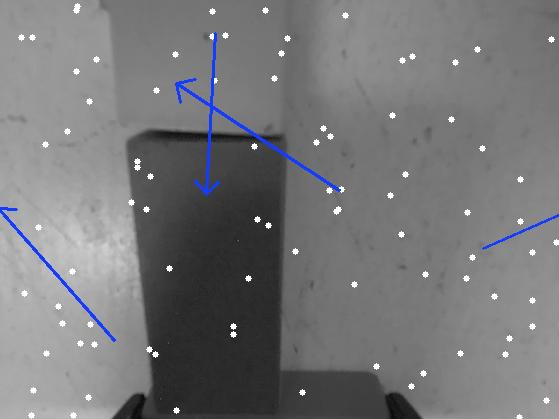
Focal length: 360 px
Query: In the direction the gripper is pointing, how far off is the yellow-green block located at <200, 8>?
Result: 0.5 cm
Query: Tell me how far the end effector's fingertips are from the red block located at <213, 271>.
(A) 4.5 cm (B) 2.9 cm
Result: A
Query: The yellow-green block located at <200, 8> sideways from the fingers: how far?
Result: 1.3 cm left
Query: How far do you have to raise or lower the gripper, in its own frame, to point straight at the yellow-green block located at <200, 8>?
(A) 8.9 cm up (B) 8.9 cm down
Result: A
